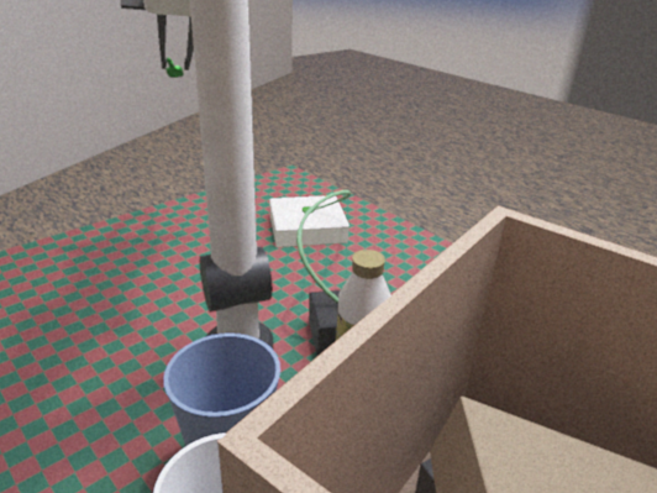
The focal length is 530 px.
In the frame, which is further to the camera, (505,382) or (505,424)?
(505,382)

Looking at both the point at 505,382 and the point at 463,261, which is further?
the point at 505,382

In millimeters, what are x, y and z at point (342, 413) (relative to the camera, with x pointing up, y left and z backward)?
(-92, -8, -295)

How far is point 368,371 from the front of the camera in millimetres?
303

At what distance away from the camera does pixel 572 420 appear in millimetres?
455

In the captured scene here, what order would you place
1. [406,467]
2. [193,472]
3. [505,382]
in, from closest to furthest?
[193,472], [406,467], [505,382]

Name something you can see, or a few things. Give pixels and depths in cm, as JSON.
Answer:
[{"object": "cup", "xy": [219, 383], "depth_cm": 47.3}]

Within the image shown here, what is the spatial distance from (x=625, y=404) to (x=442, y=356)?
15.1 cm

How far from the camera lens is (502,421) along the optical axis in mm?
335

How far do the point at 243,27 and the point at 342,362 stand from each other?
10.42 inches

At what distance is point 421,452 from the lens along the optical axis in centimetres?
46.4

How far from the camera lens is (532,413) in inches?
18.82

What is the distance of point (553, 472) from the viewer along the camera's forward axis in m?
0.307

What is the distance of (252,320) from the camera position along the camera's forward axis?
0.534 metres

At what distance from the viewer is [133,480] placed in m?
0.455

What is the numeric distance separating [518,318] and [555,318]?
0.103 ft

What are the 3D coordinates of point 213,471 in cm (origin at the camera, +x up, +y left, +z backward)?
(-16.0, 8.2, -38.4)

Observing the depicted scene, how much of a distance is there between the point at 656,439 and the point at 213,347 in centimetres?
36.2
